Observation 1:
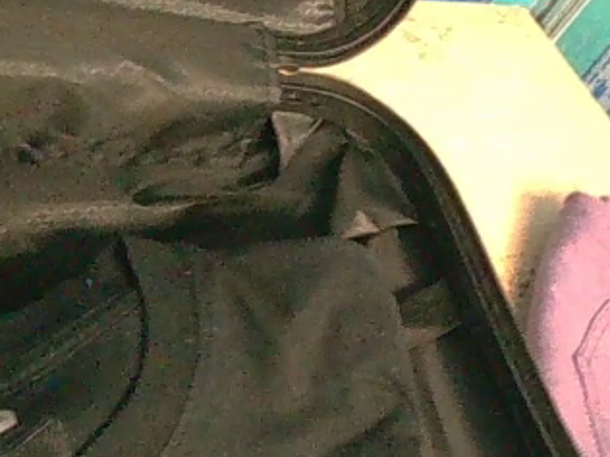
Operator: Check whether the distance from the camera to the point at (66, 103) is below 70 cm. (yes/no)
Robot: yes
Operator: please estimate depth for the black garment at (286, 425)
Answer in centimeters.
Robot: 29.5
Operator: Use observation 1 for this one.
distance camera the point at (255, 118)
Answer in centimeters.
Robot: 34.4
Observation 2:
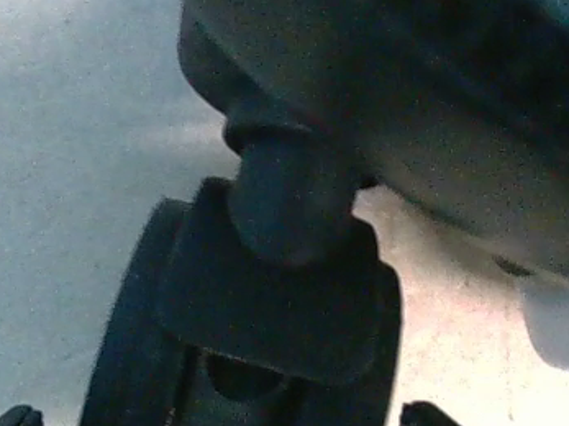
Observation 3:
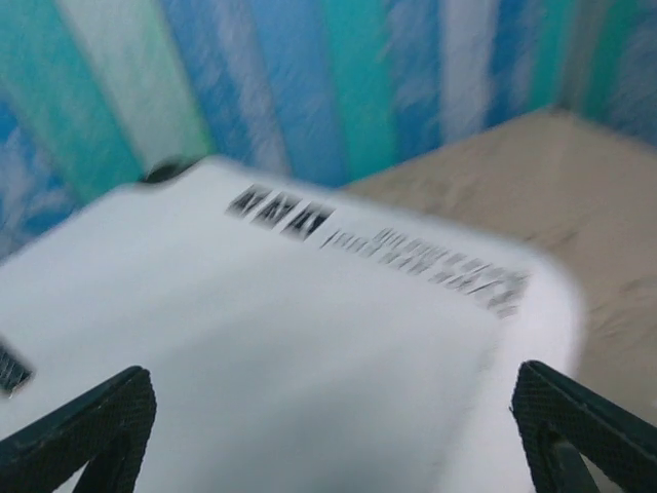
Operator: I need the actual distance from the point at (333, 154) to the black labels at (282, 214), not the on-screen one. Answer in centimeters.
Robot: 39.0
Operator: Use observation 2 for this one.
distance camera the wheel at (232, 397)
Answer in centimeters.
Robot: 9.3
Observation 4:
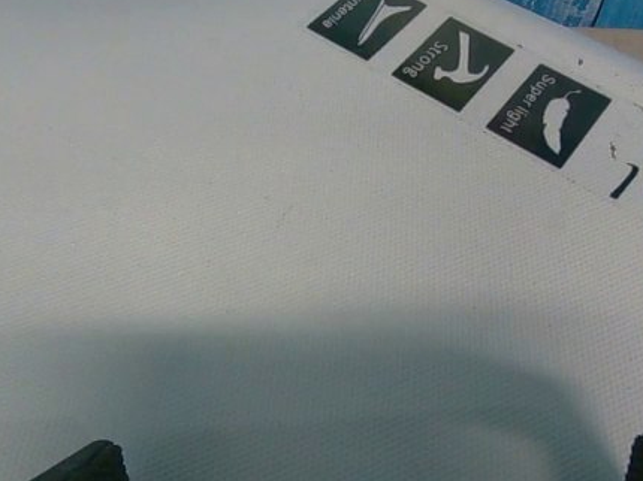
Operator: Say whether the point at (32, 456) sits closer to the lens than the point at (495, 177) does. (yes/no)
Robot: yes
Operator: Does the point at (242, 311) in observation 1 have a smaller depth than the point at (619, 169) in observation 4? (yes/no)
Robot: no
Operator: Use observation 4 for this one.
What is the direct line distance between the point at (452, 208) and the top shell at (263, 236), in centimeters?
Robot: 4.5
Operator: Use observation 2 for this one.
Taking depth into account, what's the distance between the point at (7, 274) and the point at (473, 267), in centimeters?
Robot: 10.4
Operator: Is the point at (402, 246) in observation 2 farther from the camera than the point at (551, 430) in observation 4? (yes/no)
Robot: yes
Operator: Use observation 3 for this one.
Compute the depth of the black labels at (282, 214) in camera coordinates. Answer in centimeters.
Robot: 27.7
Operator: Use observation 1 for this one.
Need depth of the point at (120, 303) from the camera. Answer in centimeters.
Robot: 29.3
